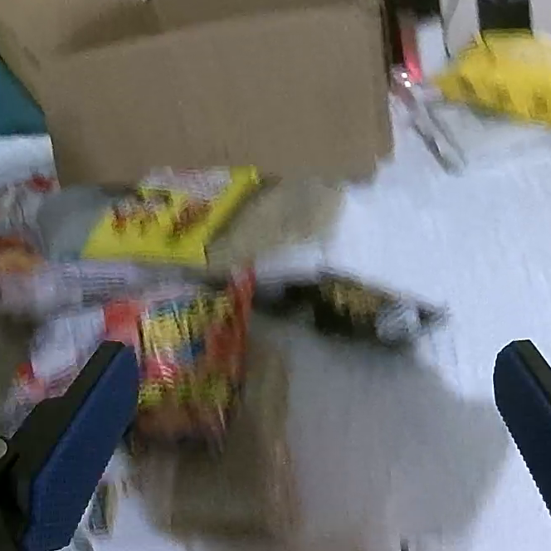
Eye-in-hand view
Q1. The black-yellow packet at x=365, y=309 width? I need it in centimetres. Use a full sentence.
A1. The real width of the black-yellow packet at x=365, y=309 is roughly 3.4 cm.

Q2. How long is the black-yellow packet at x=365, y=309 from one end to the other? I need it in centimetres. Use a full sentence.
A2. The longest visible dimension of the black-yellow packet at x=365, y=309 is 8.7 cm.

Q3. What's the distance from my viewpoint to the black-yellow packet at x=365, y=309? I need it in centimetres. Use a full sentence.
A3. Relative to the camera, the black-yellow packet at x=365, y=309 sits at a depth of 24.5 cm.

